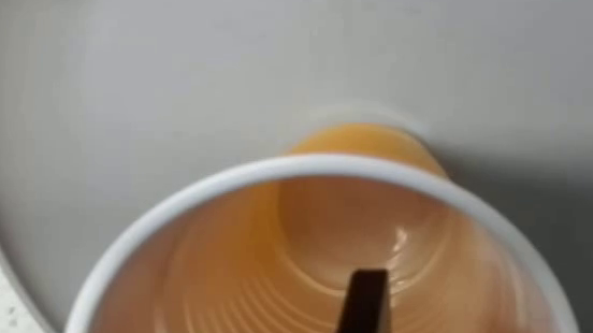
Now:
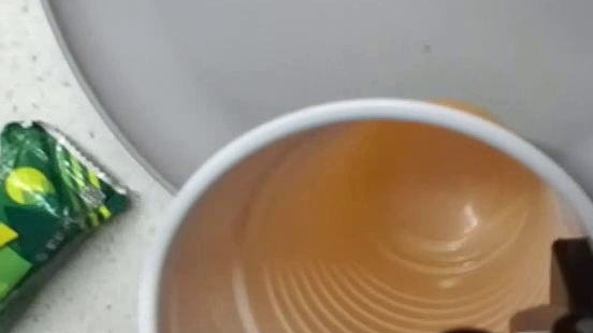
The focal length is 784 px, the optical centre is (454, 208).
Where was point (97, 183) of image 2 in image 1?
out of view
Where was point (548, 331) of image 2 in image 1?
on the gripper
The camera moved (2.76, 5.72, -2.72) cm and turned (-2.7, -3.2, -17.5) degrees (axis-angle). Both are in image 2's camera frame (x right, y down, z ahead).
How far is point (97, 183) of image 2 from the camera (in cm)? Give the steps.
Same point in image 1: out of view, so can't triangulate
Estimated depth ≈ 30.7 cm
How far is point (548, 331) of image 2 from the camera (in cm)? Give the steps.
Same point in image 1: it moves with the camera, so can't triangulate
Estimated depth ≈ 13.0 cm
